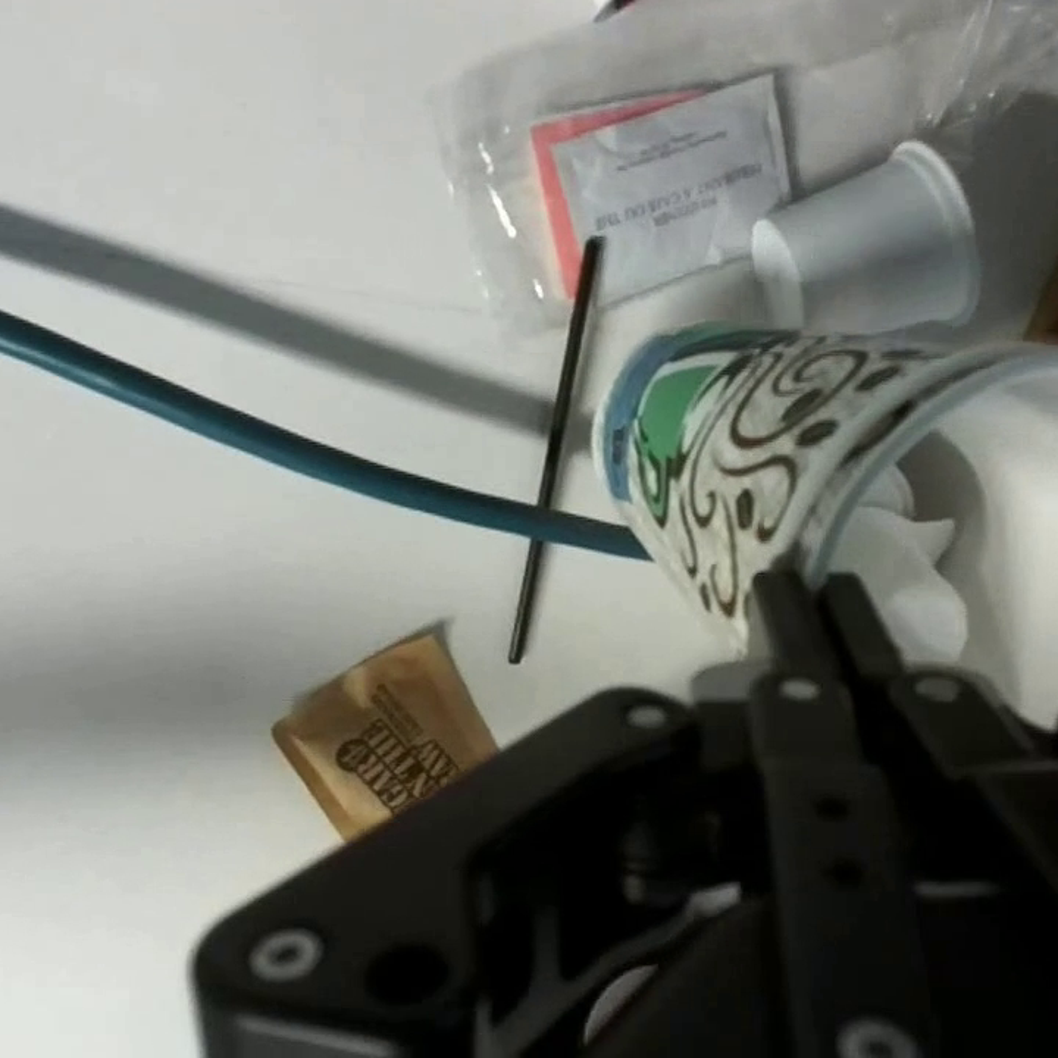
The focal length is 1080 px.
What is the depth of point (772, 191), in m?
0.290
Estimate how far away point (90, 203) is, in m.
0.243
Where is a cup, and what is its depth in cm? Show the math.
Location: (864, 254)
Edges: (765, 293), (971, 218)
Span in the image = √((971 − 765)² + (293 − 218)²) = 219 px
Actual span ≈ 5.3 cm
Distance = focal length × actual span / span in the image = 1080 × 5.3 / 219 = 26.1 cm
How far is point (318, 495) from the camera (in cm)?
27.8
